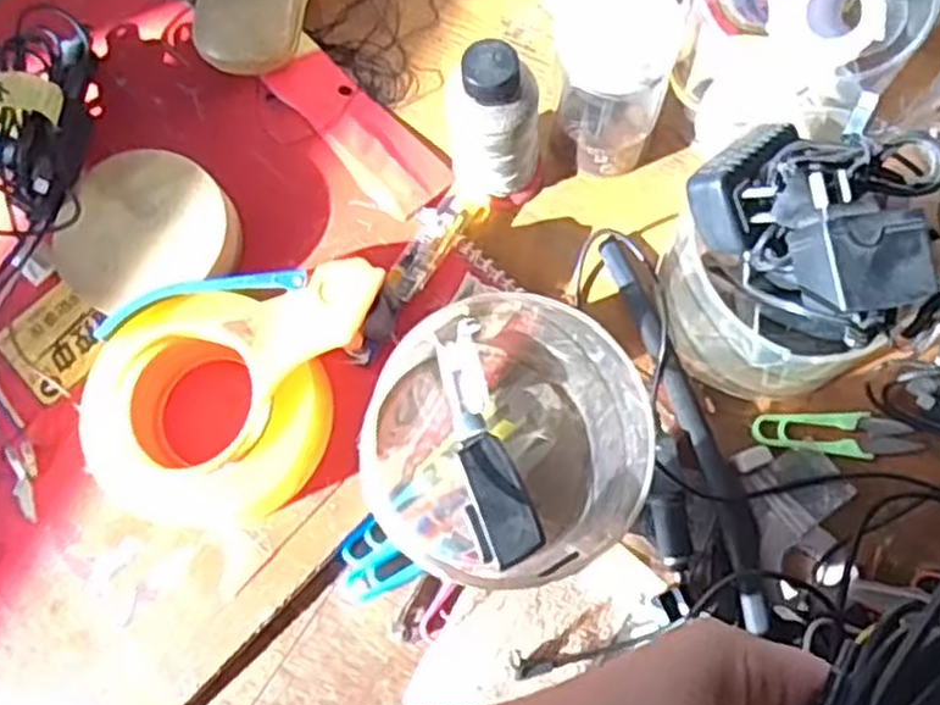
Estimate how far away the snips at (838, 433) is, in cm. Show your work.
Edge pixels: (751, 436), (921, 437)
Actual size ≈ 9.7 cm
Size in the image = √((921 − 751)² + (437 − 436)²) = 170 px
Focal length ≈ 870 px
Depth = focal length × actual size / size in the image = 870 × 9.7 / 170 = 49.6 cm
